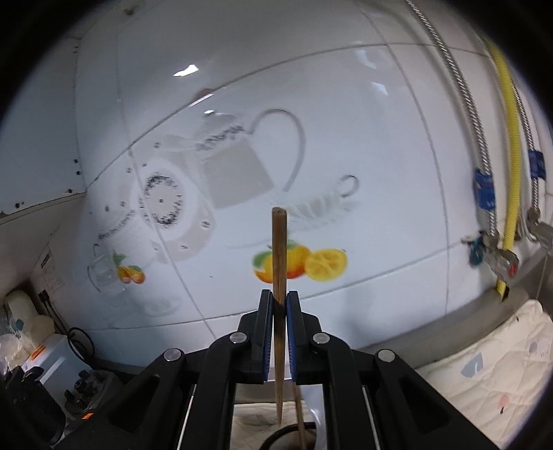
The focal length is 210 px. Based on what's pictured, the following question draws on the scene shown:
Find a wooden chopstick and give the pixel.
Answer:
(279, 249)

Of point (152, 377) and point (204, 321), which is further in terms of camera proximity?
point (204, 321)

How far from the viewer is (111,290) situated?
0.915 ft

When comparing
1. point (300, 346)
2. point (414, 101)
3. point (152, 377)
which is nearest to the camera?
point (152, 377)

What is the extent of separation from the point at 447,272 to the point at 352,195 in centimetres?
16.9

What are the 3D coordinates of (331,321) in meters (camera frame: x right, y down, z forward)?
(0.067, 0.101, 0.242)

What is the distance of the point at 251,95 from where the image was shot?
17.5 centimetres

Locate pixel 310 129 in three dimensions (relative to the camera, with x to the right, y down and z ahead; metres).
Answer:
(0.032, -0.104, 0.180)

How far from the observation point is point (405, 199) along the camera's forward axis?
7.44 inches

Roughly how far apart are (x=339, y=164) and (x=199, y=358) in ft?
0.620

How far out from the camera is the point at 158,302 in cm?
26.7

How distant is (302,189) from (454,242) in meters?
0.200

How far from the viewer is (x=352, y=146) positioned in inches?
7.11

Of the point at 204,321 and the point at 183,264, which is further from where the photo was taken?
the point at 204,321

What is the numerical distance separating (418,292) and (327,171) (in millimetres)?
186

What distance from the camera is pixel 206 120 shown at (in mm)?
187

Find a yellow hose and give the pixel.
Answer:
(511, 172)

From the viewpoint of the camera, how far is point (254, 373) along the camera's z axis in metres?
0.065

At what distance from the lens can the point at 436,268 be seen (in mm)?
206
